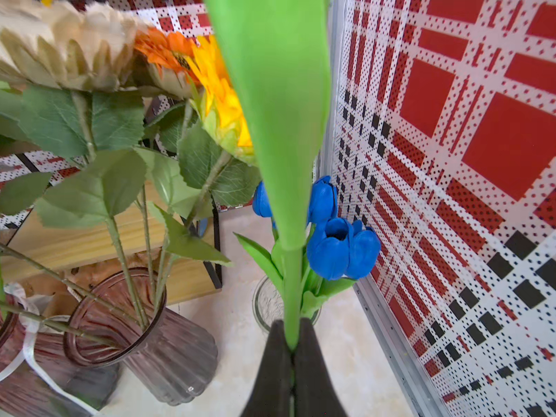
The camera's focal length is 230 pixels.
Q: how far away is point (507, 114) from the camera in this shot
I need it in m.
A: Point (507, 114) sits about 0.196 m away.
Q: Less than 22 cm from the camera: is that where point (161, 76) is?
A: Yes.
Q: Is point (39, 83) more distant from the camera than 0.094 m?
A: Yes.
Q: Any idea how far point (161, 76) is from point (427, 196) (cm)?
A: Approximately 33.0 cm.
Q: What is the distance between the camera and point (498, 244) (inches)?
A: Its depth is about 9.1 in.
